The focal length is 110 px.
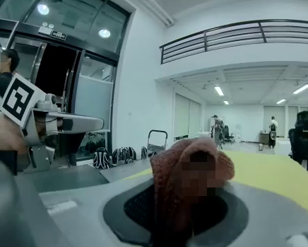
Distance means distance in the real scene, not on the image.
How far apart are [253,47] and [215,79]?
178.4cm

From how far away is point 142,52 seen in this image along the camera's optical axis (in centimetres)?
282.6

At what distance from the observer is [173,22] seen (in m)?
3.008

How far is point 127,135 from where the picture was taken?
2.822m

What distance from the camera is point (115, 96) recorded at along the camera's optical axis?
262.9 cm

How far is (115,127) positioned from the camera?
8.590ft

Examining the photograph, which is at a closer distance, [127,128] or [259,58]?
[259,58]

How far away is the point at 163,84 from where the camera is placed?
11.945ft

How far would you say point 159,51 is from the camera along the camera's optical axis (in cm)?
329.5

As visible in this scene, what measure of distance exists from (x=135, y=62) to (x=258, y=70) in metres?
3.443

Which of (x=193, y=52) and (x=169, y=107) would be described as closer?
(x=193, y=52)

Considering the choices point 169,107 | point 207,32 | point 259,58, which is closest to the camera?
point 259,58

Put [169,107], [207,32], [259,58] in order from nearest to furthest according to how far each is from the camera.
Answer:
[259,58]
[207,32]
[169,107]

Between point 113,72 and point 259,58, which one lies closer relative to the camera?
point 259,58

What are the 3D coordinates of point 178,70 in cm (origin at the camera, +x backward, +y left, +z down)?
(-266.5, -64.1, -145.4)

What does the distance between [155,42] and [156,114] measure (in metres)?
2.475

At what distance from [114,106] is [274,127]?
6.792m

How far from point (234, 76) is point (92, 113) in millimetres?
4151

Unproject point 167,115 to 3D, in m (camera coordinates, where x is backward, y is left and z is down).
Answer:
(-3.910, -0.474, -0.285)

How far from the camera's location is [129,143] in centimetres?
287.9

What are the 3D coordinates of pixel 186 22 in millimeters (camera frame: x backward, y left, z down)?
(-2672, -907, -3455)

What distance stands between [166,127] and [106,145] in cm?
208.3

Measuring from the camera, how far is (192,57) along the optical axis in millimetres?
2349
